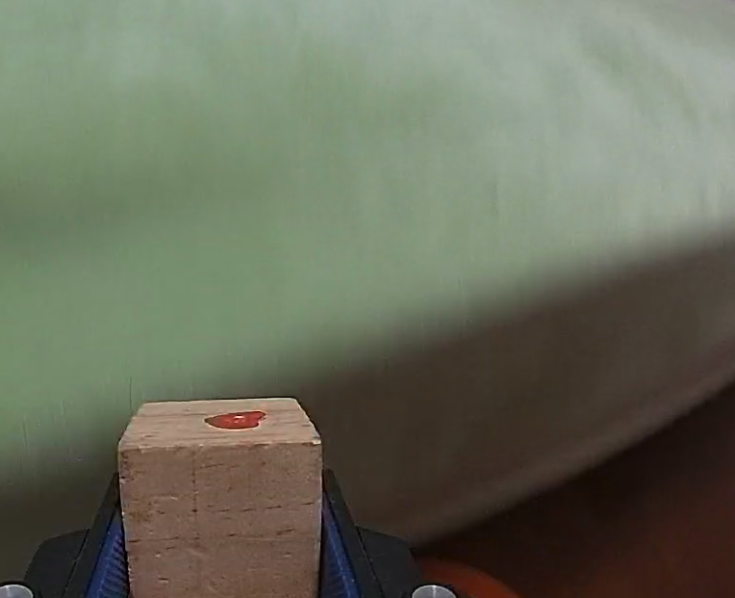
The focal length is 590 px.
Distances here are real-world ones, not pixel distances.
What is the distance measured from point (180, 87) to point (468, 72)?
0.140 meters

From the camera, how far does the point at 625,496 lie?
29.55 inches

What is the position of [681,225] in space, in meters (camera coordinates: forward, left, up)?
(0.249, -0.149, 0.036)

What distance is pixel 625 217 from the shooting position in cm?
23.6

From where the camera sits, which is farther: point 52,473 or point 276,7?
point 276,7

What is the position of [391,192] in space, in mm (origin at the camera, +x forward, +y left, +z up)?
(208, -9, 38)

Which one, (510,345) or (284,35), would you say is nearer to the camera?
(510,345)

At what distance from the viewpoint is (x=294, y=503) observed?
0.323 feet

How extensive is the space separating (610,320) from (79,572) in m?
0.239

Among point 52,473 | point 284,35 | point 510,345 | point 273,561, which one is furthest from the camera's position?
point 284,35

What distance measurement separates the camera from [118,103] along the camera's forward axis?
0.653ft

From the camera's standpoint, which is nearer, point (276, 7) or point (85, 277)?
point (85, 277)

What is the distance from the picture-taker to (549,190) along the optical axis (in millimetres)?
231

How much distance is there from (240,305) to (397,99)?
4.77 inches

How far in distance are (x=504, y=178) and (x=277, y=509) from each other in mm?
169

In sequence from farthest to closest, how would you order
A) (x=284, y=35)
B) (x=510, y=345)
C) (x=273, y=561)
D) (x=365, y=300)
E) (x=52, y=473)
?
(x=284, y=35)
(x=510, y=345)
(x=365, y=300)
(x=52, y=473)
(x=273, y=561)

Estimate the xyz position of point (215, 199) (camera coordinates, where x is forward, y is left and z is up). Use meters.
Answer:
(0.190, 0.049, 0.033)

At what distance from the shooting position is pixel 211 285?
17.4cm

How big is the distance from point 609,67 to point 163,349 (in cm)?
33.3

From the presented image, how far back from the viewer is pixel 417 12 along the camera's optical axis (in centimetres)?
32.0

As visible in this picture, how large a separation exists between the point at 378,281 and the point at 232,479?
3.98 inches

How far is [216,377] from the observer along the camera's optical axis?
0.163 m

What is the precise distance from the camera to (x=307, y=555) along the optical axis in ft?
0.319
